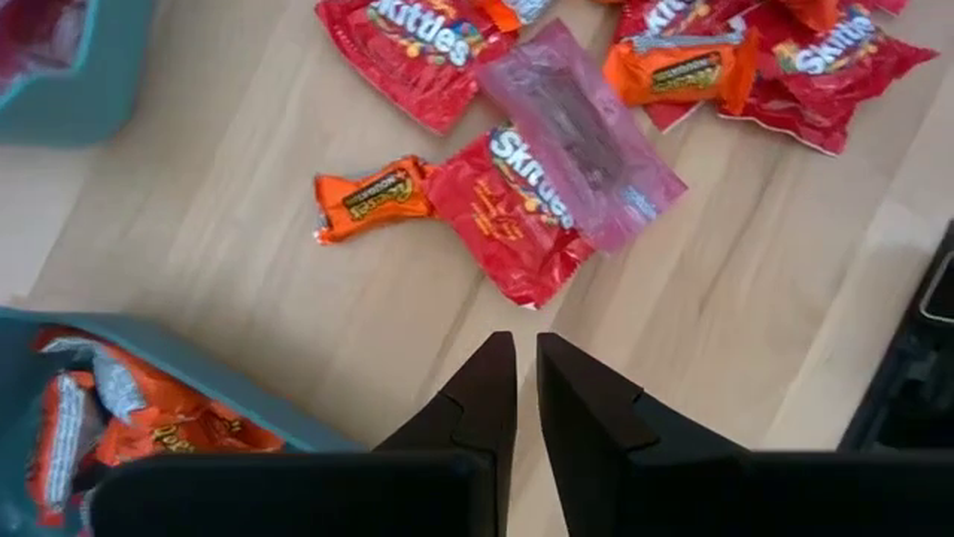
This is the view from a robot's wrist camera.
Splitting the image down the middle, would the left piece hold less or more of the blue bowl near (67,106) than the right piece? more
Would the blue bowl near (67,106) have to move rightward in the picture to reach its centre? yes
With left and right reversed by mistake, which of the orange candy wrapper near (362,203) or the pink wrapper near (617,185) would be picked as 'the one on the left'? the pink wrapper
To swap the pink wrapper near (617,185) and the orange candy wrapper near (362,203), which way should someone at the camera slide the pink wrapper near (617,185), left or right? left
